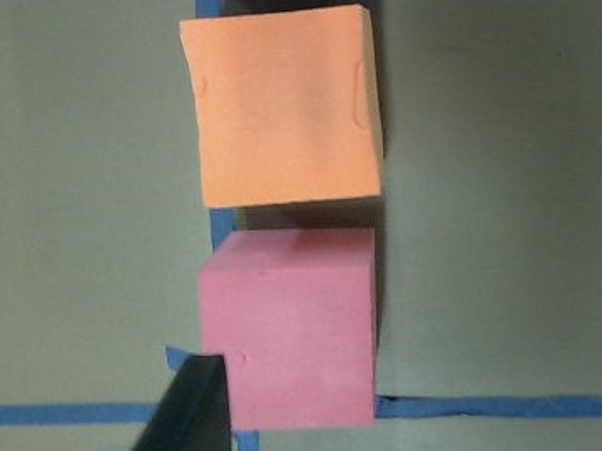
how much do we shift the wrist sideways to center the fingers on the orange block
5.4 cm left
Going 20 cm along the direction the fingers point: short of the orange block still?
no
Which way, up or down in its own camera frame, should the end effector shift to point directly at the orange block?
up
